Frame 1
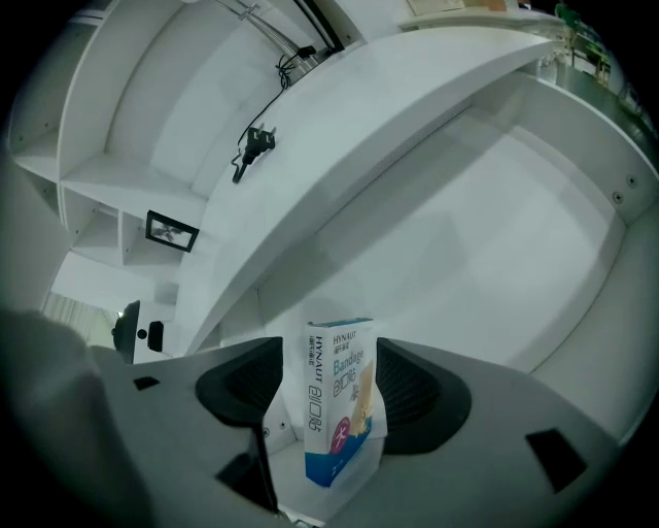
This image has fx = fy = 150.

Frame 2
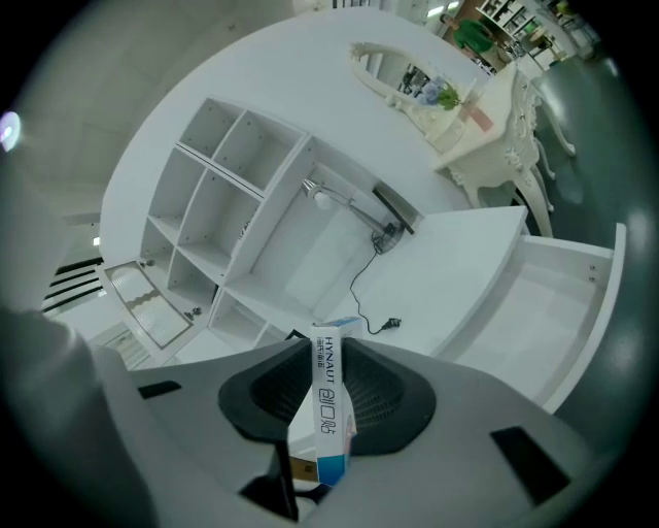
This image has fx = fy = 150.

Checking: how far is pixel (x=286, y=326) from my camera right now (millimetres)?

The distance from the camera to pixel (x=286, y=326) is 637 mm.

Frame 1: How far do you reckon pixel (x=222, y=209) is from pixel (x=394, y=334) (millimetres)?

The distance separating pixel (x=222, y=209) and pixel (x=394, y=334) is roughly 266 mm.

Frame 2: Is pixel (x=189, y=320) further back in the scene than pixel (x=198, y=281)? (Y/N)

N

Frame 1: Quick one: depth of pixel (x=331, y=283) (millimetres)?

The distance between the lens and pixel (x=331, y=283) is 202 mm.

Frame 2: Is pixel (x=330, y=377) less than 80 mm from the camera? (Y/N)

N

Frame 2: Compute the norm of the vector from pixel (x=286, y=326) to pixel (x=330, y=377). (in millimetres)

The segment joining pixel (x=286, y=326) and pixel (x=330, y=377) has a length of 604 mm.

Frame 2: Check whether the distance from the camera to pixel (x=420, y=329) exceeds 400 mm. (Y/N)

N

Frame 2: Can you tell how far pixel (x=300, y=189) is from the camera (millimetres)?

From the lens, pixel (x=300, y=189) is about 720 mm away.

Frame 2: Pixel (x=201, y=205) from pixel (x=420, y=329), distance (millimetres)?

The Euclidean distance from pixel (x=201, y=205) to pixel (x=420, y=329) measures 912 mm.

